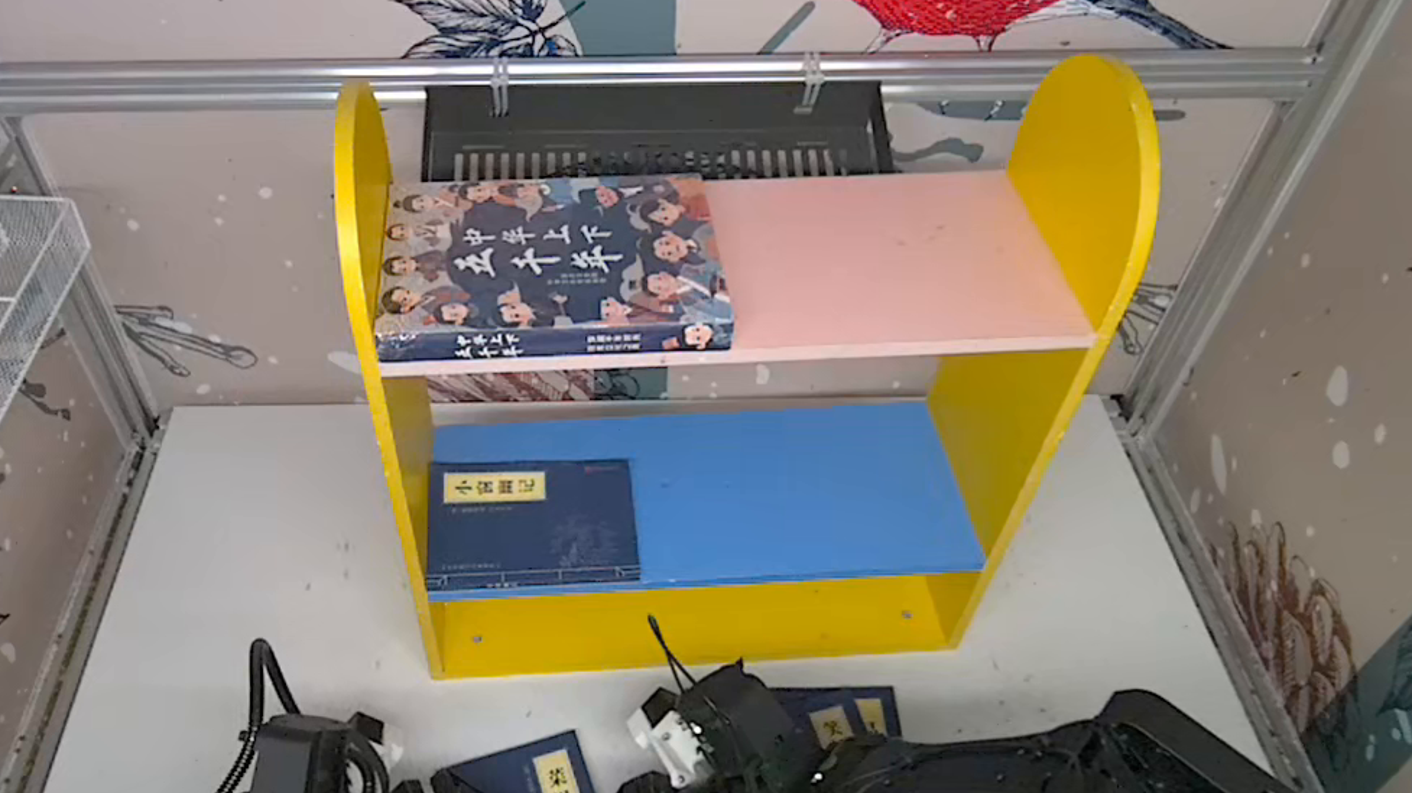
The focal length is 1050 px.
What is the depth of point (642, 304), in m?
0.694
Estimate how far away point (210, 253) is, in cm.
107.2
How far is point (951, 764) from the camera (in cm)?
60.7
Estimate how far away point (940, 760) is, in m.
0.618
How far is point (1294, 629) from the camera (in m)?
1.006
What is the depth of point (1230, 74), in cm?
93.6
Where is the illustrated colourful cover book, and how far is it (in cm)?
(477, 269), 71.6 cm
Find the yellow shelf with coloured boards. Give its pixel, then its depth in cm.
(831, 494), 96.4 cm
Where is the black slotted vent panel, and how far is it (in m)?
(470, 133), 0.931 m
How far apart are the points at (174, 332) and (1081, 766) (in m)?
1.016
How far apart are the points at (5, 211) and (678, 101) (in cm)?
60.0
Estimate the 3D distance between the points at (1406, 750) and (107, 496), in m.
1.298
